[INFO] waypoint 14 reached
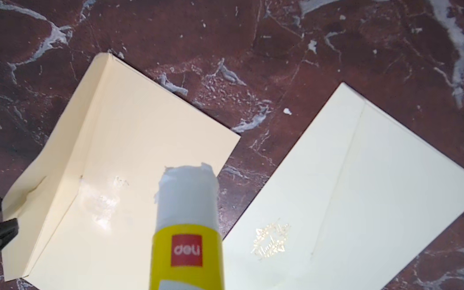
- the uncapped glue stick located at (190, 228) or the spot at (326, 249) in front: The uncapped glue stick located at (190, 228).
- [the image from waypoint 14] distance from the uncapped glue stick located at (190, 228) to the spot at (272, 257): 15.5 centimeters.
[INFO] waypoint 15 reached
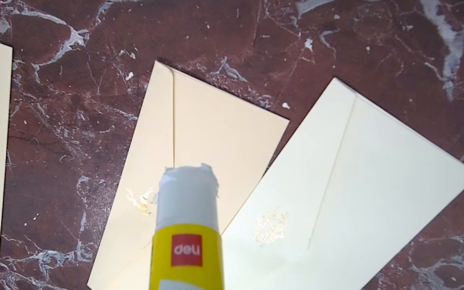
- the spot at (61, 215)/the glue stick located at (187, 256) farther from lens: The spot at (61, 215).
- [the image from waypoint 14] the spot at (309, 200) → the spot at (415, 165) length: 6.8 centimeters.
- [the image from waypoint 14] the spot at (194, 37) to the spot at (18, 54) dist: 14.2 centimeters.
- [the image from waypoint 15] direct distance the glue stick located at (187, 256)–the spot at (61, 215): 24.2 centimeters.
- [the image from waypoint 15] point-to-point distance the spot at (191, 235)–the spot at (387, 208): 18.9 centimeters.
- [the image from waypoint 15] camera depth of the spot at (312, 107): 22.9 centimeters.
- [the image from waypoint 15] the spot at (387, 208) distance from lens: 23.6 centimeters.
